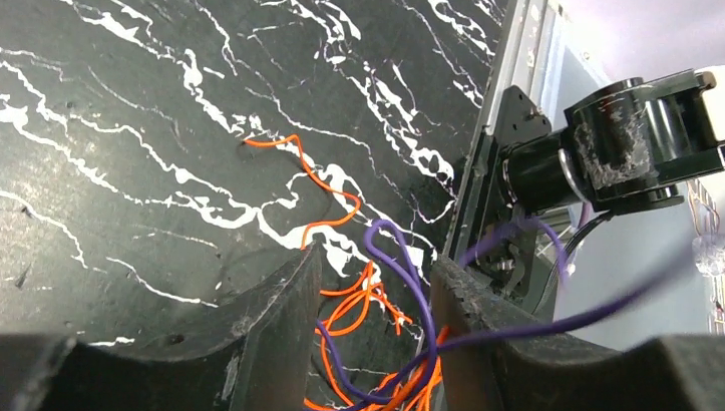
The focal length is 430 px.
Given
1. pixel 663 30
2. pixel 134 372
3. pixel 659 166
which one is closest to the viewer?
pixel 134 372

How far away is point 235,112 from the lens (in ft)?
0.804

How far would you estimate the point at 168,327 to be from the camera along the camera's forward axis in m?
0.199

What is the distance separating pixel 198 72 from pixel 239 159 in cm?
5.2

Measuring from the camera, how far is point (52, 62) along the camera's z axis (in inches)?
7.82

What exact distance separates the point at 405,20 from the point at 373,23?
0.038 meters

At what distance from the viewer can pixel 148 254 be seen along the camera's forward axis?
0.202 metres

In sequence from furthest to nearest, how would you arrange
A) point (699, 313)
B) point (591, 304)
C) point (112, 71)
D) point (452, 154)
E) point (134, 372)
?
point (699, 313) > point (591, 304) > point (452, 154) > point (112, 71) > point (134, 372)

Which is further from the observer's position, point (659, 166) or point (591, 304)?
point (591, 304)

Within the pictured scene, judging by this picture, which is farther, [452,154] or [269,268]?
[452,154]

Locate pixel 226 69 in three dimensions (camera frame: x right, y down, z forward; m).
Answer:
(-0.077, -0.077, 0.248)

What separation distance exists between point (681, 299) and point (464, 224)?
1.462 ft

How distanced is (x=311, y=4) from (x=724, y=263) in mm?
682

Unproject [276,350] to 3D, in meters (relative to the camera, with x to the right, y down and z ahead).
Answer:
(-0.017, 0.029, 0.088)

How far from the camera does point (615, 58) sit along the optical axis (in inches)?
22.09

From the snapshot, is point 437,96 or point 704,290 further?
point 704,290

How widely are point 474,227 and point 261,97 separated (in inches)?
7.28

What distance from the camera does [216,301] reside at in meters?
0.214

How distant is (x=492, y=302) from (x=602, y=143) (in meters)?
0.235

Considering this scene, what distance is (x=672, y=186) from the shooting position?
10.85 inches

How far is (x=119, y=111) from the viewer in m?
0.210

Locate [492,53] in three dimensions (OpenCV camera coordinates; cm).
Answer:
(12.8, -14.9, 42.2)

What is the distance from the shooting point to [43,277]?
0.582ft
